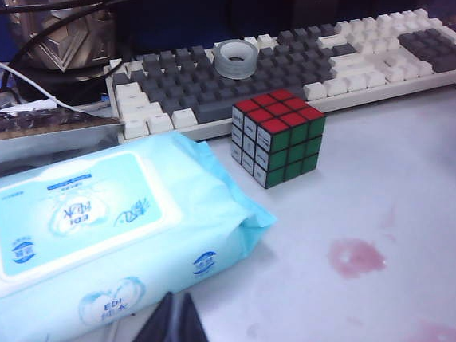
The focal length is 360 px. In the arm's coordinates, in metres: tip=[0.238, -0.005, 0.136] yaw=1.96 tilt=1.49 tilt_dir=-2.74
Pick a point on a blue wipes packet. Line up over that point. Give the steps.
Blue wipes packet: pixel (68, 245)
Going straight down, the gripper lands: below the image
Gap right in the image ≈ -0.075 m
Gap up in the image ≈ 0.077 m
Image right, in the arm's axes = (cos(yaw), sin(yaw)) = (cos(1.96), sin(1.96)) = (-0.379, 0.925)
Image up, in the arm's axes = (-sin(yaw), cos(yaw)) = (-0.925, -0.379)
Move = gap right × image right + gap up × image up = -0.075 × (-0.379, 0.925) + 0.077 × (-0.925, -0.379) = (-0.043, -0.099) m
Target = tip + move = (0.238, -0.005) + (-0.043, -0.099) = (0.195, -0.104) m
Distance to move = √((-0.043)² + (-0.099)²) = 0.108 m
Lined up to begin with (within 0.02 m)? 0.108 ≥ 0.02, so no
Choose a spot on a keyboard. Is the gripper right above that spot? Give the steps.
Keyboard: pixel (343, 64)
Going straight down, the gripper lands: below the image
Gap right in the image ≈ 0.148 m
Gap up in the image ≈ 0.337 m
Image right, in the arm's axes = (cos(yaw), sin(yaw)) = (cos(1.96), sin(1.96)) = (-0.379, 0.925)
Image up, in the arm's axes = (-sin(yaw), cos(yaw)) = (-0.925, -0.379)
Move = gap right × image right + gap up × image up = 0.148 × (-0.379, 0.925) + 0.337 × (-0.925, -0.379) = (-0.368, 0.009) m
Target = tip + move = (0.238, -0.005) + (-0.368, 0.009) = (-0.130, 0.004) m
Distance to move = √((-0.368)² + 0.009²) = 0.368 m
Lined up (within 0.02 m)? 0.368 ≥ 0.02, so no
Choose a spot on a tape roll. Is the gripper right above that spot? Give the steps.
Tape roll: pixel (235, 55)
Going straight down, the gripper lands: below the image
Gap right in the image ≈ 0.027 m
Gap up in the image ≈ 0.345 m
Image right, in the arm's axes = (cos(yaw), sin(yaw)) = (cos(1.96), sin(1.96)) = (-0.379, 0.925)
Image up, in the arm's axes = (-sin(yaw), cos(yaw)) = (-0.925, -0.379)
Move = gap right × image right + gap up × image up = 0.027 × (-0.379, 0.925) + 0.345 × (-0.925, -0.379) = (-0.329, -0.106) m
Target = tip + move = (0.238, -0.005) + (-0.329, -0.106) = (-0.091, -0.111) m
Distance to move = √((-0.329)² + (-0.106)²) = 0.346 m
Lined up (within 0.02 m)? 0.346 ≥ 0.02, so no
